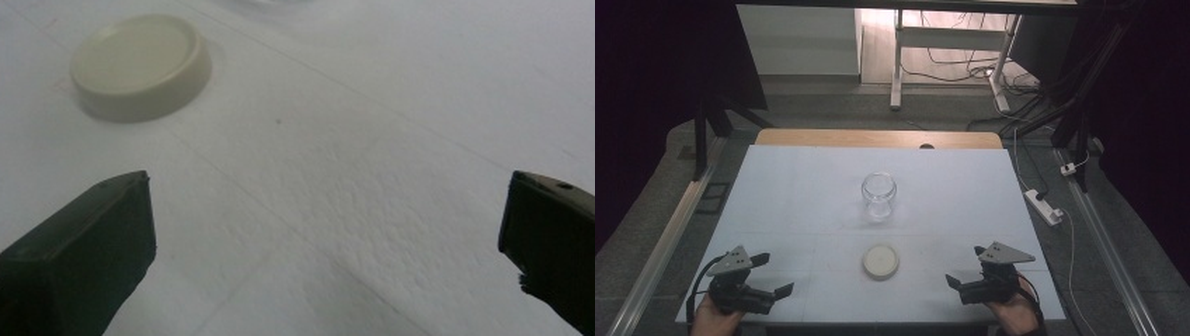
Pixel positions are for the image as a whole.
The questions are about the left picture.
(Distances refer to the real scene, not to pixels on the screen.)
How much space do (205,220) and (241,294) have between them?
4.1 centimetres

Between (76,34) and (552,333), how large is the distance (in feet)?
1.111

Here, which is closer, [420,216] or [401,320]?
[401,320]

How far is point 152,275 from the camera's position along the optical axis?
154 mm

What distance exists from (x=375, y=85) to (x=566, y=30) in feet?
0.483

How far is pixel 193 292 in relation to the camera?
150 millimetres

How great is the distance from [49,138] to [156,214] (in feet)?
0.300

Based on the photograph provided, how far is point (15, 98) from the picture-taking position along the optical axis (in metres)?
0.223

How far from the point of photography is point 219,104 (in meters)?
0.213

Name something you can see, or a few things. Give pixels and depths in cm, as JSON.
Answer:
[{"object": "round cream lid", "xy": [142, 66], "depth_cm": 20.7}]

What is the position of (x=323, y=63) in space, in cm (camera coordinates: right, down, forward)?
(1.8, -6.9, 23.0)

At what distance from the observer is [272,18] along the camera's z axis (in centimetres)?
26.2

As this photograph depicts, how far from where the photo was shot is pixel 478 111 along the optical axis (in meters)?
0.202

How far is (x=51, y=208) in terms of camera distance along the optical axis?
0.175 meters

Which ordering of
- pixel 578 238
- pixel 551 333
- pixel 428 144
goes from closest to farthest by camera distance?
pixel 578 238 < pixel 551 333 < pixel 428 144

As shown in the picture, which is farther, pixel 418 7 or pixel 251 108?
pixel 418 7

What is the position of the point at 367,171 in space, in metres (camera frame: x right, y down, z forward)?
(0.036, 0.002, 0.182)

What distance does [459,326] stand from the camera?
0.456 feet
